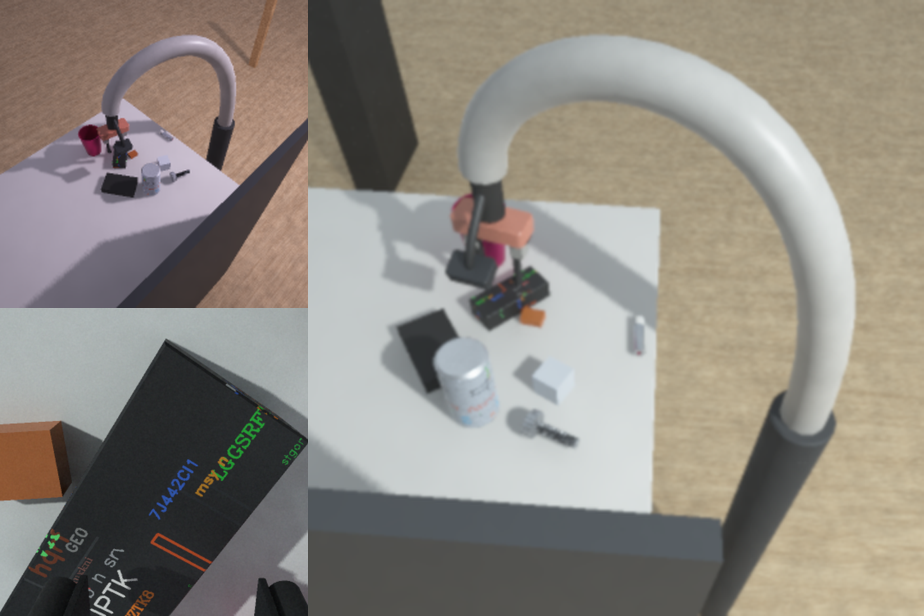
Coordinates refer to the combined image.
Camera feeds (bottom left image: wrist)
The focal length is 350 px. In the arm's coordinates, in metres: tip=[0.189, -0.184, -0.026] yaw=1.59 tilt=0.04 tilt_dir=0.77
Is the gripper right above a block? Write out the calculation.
Block: at (11, 461)
Where the gripper would land: (172, 561)
Gap right in the image ≈ -0.055 m
Gap up in the image ≈ 0.027 m
Image right, in the arm's axes = (cos(yaw), sin(yaw)) = (cos(1.59), sin(1.59)) = (-0.019, 1.000)
Image up, in the arm's axes = (-sin(yaw), cos(yaw)) = (-1.000, -0.019)
Move = gap right × image right + gap up × image up = -0.055 × (-0.019, 1.000) + 0.027 × (-1.000, -0.019) = (-0.026, -0.056) m
Goal = tip + move = (0.189, -0.184) + (-0.026, -0.056) = (0.163, -0.240) m
Length of the move = √((-0.026)² + (-0.056)²) = 0.062 m
Lined up (within 0.02 m)? 0.062 ≥ 0.02, so no
